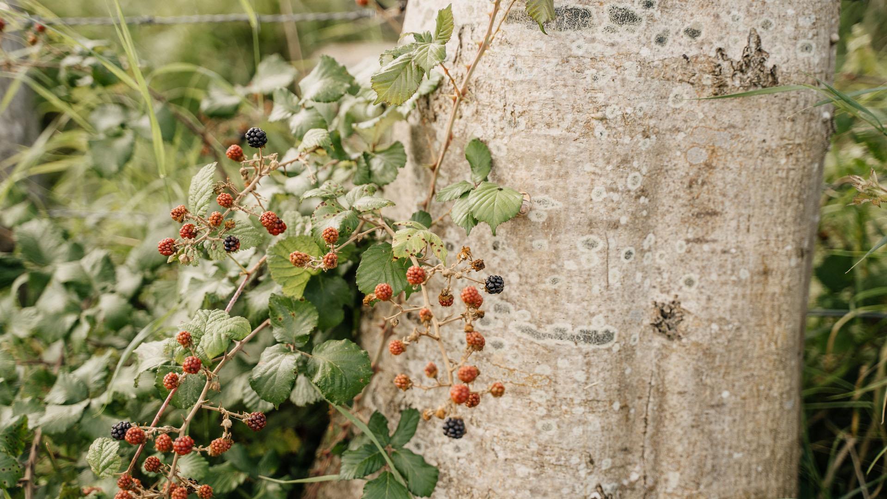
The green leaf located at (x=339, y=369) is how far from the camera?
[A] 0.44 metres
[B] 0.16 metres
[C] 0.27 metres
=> A
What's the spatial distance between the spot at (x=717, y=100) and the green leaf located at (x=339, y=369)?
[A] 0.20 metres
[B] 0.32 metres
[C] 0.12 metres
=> B
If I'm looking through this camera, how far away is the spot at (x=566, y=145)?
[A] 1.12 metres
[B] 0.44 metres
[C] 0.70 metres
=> B
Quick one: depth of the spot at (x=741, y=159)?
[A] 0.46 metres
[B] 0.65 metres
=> A
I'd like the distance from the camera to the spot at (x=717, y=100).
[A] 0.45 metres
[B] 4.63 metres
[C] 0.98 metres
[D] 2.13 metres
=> A
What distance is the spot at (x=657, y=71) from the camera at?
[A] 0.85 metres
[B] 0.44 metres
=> B
